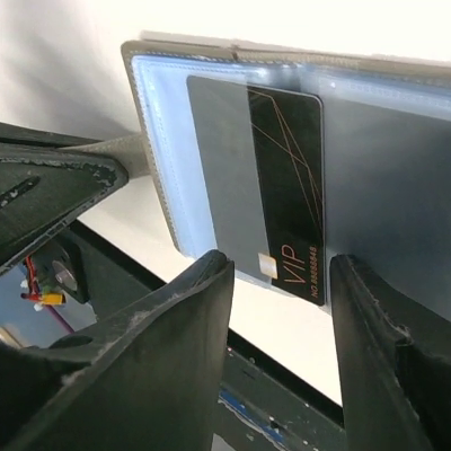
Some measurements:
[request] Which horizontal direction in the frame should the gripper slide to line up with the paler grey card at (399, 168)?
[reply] right
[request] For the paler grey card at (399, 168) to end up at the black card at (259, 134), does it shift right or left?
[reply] left
